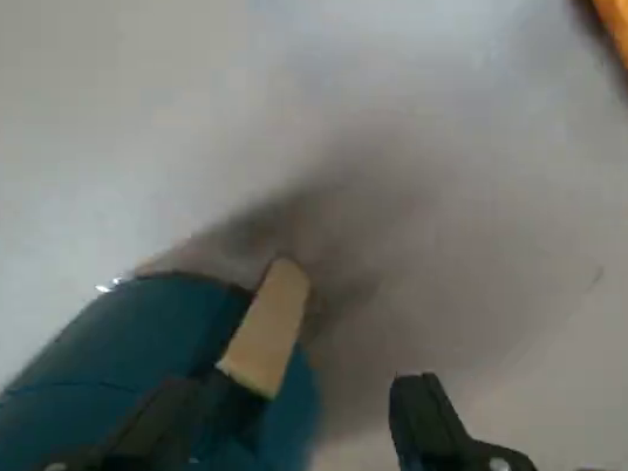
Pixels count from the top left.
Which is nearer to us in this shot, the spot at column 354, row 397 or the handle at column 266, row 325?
handle at column 266, row 325
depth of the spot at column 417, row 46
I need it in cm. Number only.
29.0
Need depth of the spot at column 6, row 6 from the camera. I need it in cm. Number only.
31.0
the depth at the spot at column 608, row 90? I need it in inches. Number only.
11.3
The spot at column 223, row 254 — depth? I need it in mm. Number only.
360
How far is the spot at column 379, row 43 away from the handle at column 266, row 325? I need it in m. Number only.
0.192
